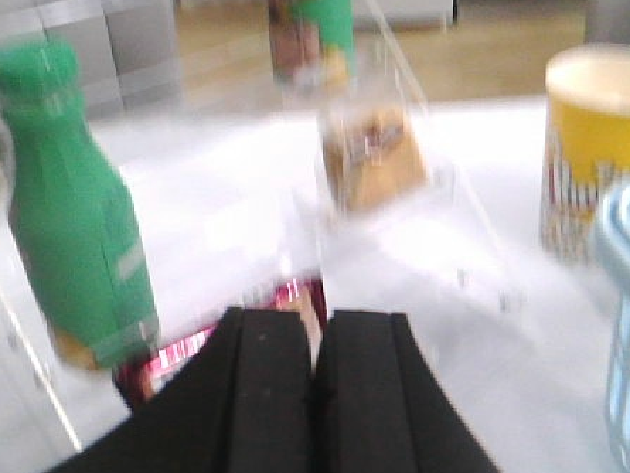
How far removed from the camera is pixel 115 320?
409mm

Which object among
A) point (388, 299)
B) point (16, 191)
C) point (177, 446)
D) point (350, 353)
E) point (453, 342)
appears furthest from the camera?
point (388, 299)

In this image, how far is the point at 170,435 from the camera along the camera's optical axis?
8.1 cm

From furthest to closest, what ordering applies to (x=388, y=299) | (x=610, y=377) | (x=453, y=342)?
(x=388, y=299)
(x=453, y=342)
(x=610, y=377)

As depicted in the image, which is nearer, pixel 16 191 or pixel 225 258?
pixel 16 191

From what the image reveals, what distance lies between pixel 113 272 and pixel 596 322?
0.406m

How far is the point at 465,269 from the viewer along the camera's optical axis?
2.147 ft

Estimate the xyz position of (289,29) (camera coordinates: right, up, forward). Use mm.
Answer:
(-19, 154, 510)

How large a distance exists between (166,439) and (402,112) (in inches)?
19.06

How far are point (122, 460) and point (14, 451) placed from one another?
0.503m

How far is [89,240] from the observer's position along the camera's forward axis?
372mm

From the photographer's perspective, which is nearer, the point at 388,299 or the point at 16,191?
the point at 16,191

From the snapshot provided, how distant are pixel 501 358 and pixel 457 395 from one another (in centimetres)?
5.5

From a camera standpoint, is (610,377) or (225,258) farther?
(225,258)

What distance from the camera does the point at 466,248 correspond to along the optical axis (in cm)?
68.3

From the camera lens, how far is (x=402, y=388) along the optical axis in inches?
3.68

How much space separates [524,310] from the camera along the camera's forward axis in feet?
1.992

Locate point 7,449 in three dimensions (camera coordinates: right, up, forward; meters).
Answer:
(-0.224, -0.155, 0.520)

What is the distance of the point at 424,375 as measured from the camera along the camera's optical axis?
9.7 cm

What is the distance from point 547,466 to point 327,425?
445 millimetres

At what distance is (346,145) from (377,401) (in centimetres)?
43.9

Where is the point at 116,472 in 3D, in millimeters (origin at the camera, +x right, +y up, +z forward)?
(-20, -24, 73)

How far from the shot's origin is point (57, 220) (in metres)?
0.362
